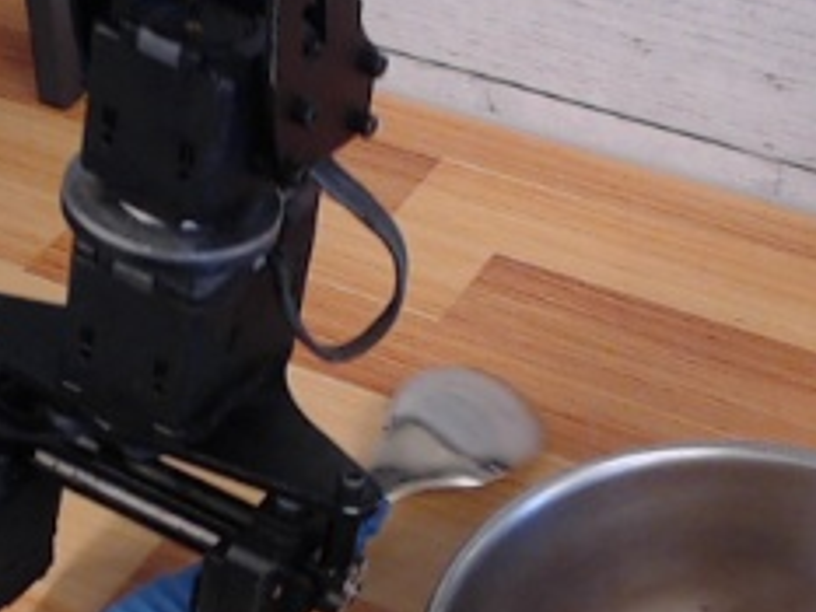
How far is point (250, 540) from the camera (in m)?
0.406
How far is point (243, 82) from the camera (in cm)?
36.2
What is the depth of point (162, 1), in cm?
37.0
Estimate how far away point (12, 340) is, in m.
0.418
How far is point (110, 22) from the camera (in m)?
0.362
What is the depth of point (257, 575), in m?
0.402
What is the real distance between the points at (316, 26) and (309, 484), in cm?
8.5
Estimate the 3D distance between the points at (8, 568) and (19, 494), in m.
0.019
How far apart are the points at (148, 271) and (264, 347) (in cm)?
4.2
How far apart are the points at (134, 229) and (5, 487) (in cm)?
8.5
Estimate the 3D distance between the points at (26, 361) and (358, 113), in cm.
8.2
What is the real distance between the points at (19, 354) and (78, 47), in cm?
6.7
